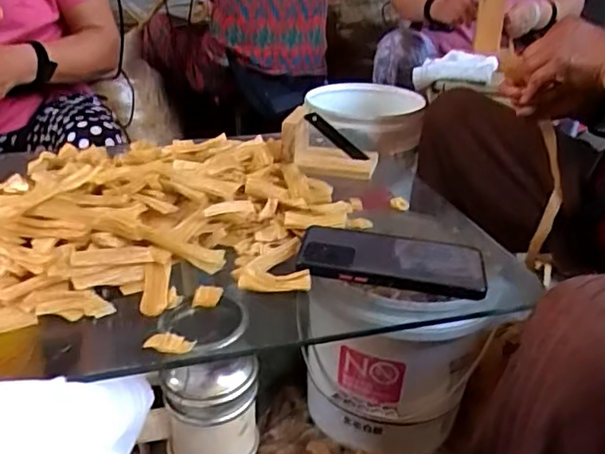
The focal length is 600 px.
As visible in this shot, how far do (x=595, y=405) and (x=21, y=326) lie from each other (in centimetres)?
43.7

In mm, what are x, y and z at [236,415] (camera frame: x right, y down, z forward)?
(-55, 156, 500)

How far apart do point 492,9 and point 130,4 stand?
149.8cm

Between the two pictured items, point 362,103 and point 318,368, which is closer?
point 318,368

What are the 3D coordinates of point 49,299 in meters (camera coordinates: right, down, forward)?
(-0.198, 0.056, 0.472)

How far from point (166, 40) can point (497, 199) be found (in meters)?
1.259

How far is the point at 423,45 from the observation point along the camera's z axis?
1.488 metres

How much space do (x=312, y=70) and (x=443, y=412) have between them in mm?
1178

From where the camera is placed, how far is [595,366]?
441 mm

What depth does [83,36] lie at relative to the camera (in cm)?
100.8

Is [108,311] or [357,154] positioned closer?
[108,311]

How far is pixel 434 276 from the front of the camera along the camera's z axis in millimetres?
508

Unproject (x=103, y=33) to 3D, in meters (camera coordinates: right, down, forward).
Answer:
(-0.341, -0.330, 1.031)

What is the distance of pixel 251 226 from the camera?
0.593m

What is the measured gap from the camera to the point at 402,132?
1.300m

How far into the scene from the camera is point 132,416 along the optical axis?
460 mm

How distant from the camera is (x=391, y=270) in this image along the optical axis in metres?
0.518

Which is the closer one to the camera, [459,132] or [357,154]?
[357,154]

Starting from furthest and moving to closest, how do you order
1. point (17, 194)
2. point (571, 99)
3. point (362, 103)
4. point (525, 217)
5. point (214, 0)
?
point (214, 0) > point (362, 103) > point (525, 217) > point (571, 99) > point (17, 194)

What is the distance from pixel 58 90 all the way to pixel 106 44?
115mm

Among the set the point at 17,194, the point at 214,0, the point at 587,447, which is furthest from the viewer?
the point at 214,0

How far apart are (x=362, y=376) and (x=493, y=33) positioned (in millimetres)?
844

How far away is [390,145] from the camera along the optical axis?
4.267 ft
